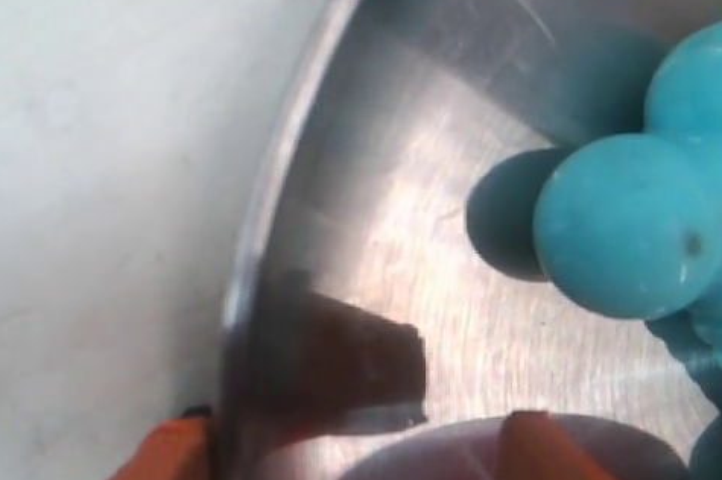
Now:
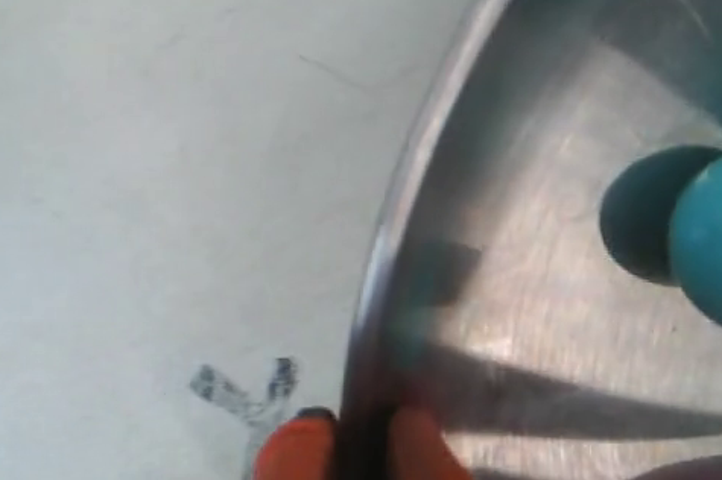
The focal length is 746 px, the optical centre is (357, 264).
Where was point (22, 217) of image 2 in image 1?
out of view
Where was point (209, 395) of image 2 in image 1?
out of view
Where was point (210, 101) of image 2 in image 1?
out of view
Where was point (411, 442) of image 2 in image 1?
on the gripper
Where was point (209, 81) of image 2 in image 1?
out of view
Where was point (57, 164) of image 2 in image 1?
out of view
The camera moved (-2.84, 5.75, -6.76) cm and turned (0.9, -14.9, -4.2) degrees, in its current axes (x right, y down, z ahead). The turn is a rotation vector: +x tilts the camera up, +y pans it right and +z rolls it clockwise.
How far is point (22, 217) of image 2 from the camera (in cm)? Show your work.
Same point in image 1: out of view, so can't triangulate
Estimated depth ≈ 18.1 cm
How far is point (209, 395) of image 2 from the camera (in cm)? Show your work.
Same point in image 1: out of view, so can't triangulate
Estimated depth ≈ 20.0 cm
